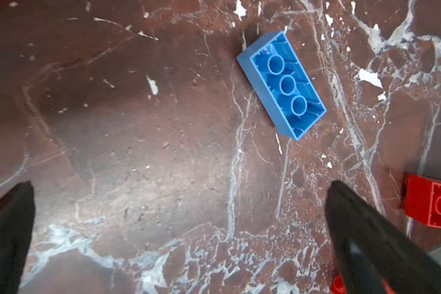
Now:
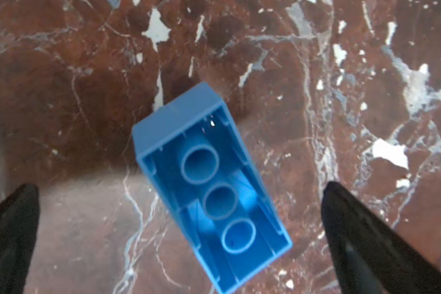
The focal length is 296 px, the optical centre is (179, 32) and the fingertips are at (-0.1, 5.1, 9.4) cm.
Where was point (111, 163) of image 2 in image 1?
[225, 82]
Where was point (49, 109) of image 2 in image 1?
[195, 52]
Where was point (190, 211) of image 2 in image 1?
[274, 90]
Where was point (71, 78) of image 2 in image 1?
[204, 35]
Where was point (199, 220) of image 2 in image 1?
[279, 95]
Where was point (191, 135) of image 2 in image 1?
[271, 48]
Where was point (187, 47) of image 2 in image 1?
[254, 18]
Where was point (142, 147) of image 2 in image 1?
[250, 55]
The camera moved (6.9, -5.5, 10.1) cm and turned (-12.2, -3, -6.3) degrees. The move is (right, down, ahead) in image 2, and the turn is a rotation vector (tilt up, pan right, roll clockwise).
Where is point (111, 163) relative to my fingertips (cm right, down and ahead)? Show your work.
Same point in image 1: (225, 82)
Lens distortion: small
Without the rotation = (225, 82) rotated by (12.2, 3, 6.3) degrees = (238, 24)
Shift in y = 24 - 163 = -139 px
Pixels from centre = 24 - 32 = -8 px
Depth = (focal length * move down - pixels from centre * move ahead) / shift = (296 * (-5.5) - (-8) * 10.1) / (-139) = (-1628 - (-80.8)) / (-139) = -1547.2 / (-139) = 11.1 cm
Right of the camera ~ -2.6 cm
Down from the camera ~ 4.7 cm
From the fingertips = (right, down, depth) - fingertips = (-2.6, 4.7, 11.1) - (-0.1, 5.1, 9.4) = (-2.5, -0.4, 1.7) cm
Is that point where the fingertips would close? no
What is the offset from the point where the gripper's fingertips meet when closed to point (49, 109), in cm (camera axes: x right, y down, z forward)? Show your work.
Same point in image 1: (195, 52)
Lens distortion: small
Without the rotation = (195, 52) rotated by (12.2, 3, 6.3) degrees = (212, -9)
Shift in x = 212 - 49 = 163 px
Pixels from centre = 212 - 179 = 33 px
Depth = (focal length * move right - pixels from centre * move ahead) / shift = (296 * 6.9 - 33 * 10.1) / 163 = (2042.4 - 333.3) / 163 = 1709.1 / 163 = 10.5 cm
Right of the camera = (x - centre x) * depth / focal length = (49 - 179) * 10.5 / 296 = -4.6 cm
Down from the camera = (y - centre y) * depth / focal length = (109 - 32) * 10.5 / 296 = 2.7 cm
From the fingertips = (right, down, depth) - fingertips = (-4.6, 2.7, 10.5) - (-0.1, 5.1, 9.4) = (-4.5, -2.4, 1.1) cm
Is that point where the fingertips would close? no
